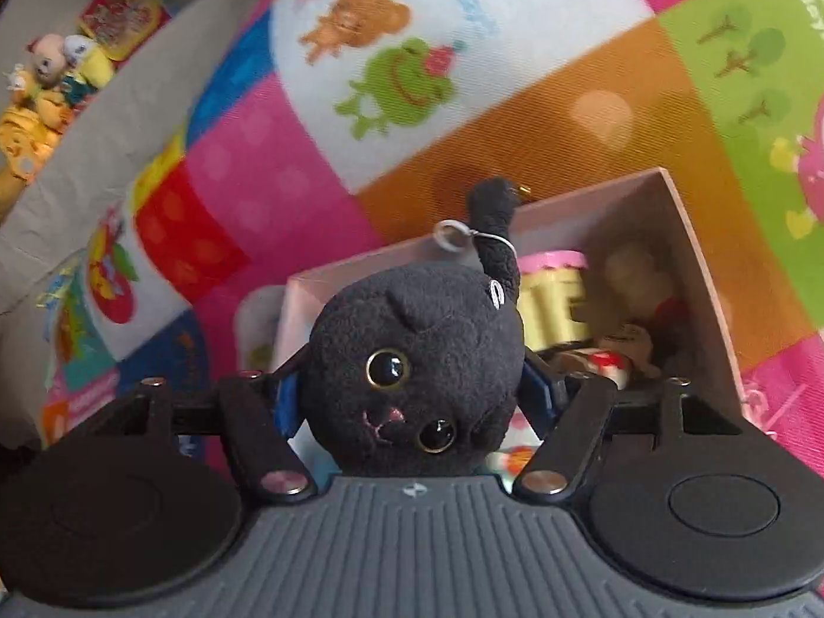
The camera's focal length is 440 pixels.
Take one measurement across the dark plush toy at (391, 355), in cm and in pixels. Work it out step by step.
Real span ≈ 5.2 cm
Edges: (303, 357), (523, 354)
Span in the image = √((523 - 303)² + (357 - 354)²) = 220 px
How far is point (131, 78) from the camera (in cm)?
79.9
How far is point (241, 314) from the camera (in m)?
0.324
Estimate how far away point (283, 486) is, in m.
0.055
